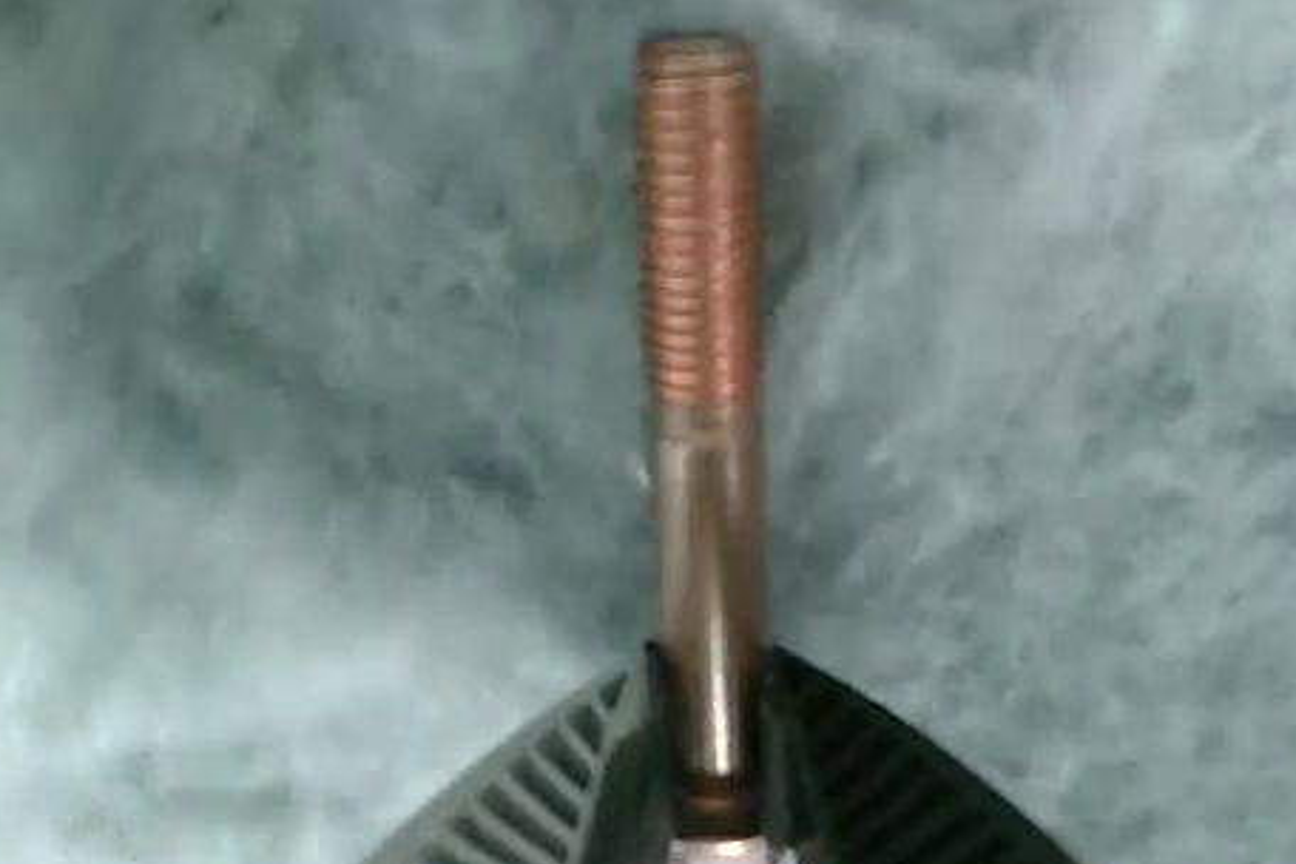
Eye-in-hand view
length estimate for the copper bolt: 71 millimetres
